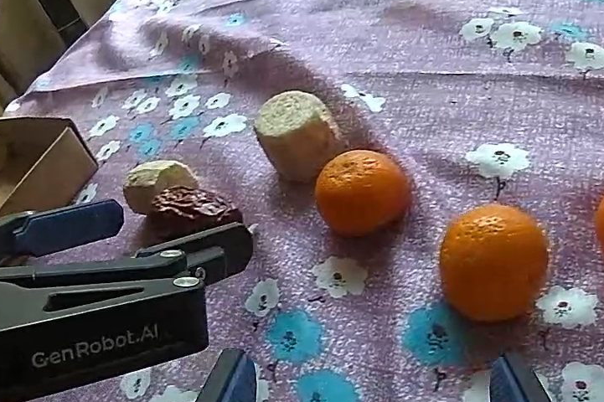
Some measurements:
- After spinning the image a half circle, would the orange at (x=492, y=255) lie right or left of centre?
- Left
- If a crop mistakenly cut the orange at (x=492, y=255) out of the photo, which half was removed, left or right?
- Right
